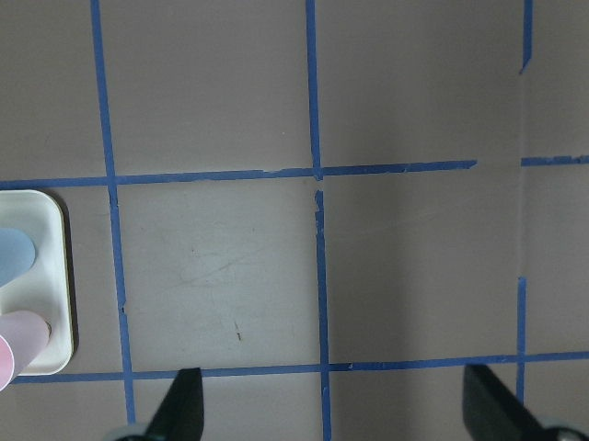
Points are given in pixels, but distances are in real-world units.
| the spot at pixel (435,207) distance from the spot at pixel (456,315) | 14cm |
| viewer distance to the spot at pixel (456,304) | 52cm |
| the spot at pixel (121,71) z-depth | 48cm |
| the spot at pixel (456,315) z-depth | 52cm |
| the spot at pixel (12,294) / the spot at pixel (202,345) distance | 23cm |
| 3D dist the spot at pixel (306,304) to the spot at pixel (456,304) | 18cm |
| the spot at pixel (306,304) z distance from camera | 51cm |
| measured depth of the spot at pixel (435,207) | 50cm |
